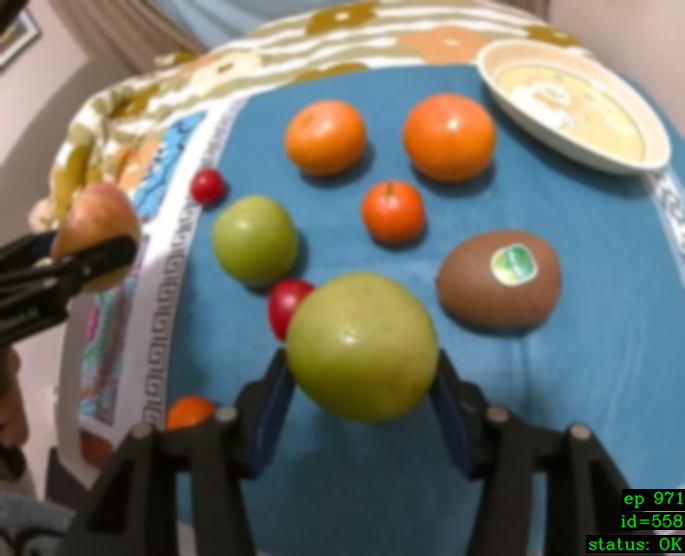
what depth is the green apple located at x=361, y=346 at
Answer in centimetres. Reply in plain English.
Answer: About 8.4 cm.
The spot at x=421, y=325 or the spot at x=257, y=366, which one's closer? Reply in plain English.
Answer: The spot at x=421, y=325, by the look of it.
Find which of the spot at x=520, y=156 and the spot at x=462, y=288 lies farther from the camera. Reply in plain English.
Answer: The spot at x=520, y=156, it's more distant.
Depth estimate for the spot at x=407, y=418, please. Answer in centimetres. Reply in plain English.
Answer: That's 13.7 cm.
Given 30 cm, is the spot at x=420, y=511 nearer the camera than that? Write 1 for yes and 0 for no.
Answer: 1
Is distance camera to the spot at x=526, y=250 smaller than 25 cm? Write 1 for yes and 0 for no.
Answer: 1
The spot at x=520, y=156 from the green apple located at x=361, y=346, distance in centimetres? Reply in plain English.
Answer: It comes to 19.4 cm.
